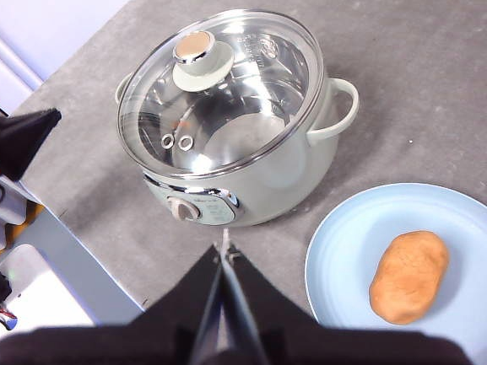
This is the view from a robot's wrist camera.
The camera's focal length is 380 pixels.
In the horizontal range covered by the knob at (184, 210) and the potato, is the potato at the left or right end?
Right.
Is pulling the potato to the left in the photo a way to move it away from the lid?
No.
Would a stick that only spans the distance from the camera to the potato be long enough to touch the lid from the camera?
No.
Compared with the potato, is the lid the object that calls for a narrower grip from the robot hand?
No.
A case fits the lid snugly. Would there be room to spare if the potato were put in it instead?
Yes.
